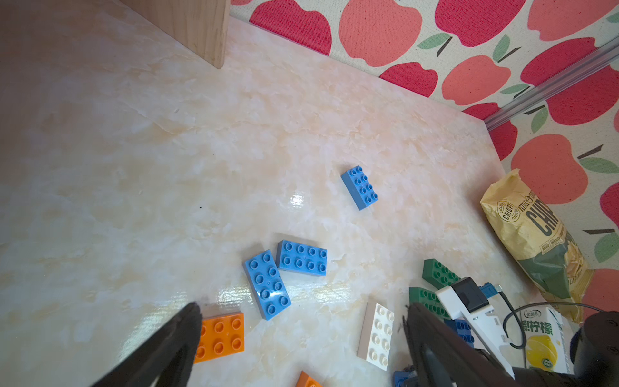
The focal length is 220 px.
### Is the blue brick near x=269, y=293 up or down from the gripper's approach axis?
Down.

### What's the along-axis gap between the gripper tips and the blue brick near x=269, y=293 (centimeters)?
10.2cm.

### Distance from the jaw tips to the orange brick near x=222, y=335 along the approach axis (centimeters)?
6.7cm.

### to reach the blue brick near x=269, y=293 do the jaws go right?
No.

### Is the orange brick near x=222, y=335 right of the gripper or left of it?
Left.

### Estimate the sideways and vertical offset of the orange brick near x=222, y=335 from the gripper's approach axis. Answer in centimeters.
8.2cm left / 12.7cm down.

